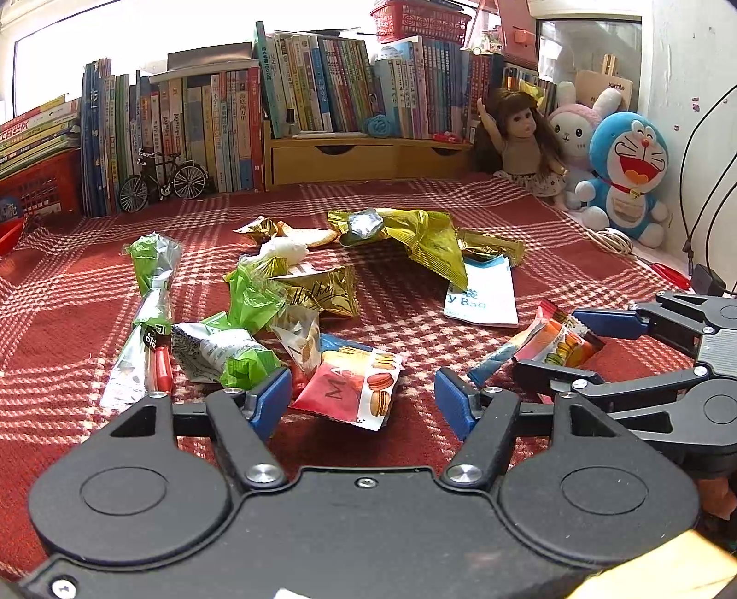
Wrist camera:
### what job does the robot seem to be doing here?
probably picking up wrappers

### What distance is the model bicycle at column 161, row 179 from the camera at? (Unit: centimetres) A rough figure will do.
52 centimeters.

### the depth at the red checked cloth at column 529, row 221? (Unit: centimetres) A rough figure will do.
50 centimeters.

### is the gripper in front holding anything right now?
no, its jaws are open and don't seem to be gripping anything.

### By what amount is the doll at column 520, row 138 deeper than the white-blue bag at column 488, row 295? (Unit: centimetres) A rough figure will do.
31 centimeters.

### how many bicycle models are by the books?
just one

